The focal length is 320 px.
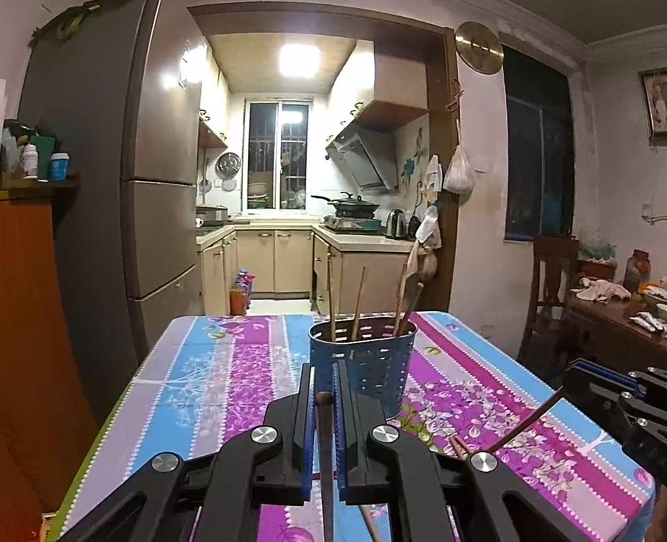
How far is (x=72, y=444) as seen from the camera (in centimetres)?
64.0

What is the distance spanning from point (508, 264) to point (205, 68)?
2.607 m

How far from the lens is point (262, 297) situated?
339.2 cm

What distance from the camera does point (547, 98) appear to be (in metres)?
1.722

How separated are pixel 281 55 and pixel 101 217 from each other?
92.21 inches

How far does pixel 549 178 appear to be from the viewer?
1.851 meters

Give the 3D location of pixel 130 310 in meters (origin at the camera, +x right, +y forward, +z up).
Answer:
(-0.613, 0.835, -0.115)

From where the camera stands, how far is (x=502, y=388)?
20.42 inches

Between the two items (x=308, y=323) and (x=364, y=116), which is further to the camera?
(x=364, y=116)

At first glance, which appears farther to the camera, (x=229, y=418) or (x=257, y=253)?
(x=257, y=253)

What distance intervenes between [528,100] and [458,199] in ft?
3.405

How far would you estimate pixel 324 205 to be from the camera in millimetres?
3753

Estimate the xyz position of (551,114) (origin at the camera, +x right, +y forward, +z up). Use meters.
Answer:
(1.592, 1.753, 1.160)

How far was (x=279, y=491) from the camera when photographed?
0.063 m

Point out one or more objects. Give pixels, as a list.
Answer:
- chopstick (326, 475)

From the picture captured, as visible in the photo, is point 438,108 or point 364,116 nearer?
point 438,108

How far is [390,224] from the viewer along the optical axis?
2.247m

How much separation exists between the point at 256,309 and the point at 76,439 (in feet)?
7.842
